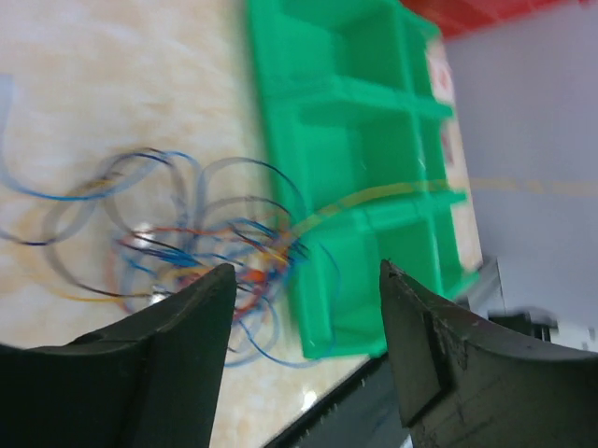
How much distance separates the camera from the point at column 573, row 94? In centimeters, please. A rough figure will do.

67

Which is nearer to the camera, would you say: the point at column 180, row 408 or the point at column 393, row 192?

point at column 180, row 408

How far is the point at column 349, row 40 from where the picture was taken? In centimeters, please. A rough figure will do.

45

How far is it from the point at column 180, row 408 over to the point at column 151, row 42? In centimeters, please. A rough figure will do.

29

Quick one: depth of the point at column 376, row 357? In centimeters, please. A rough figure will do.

46

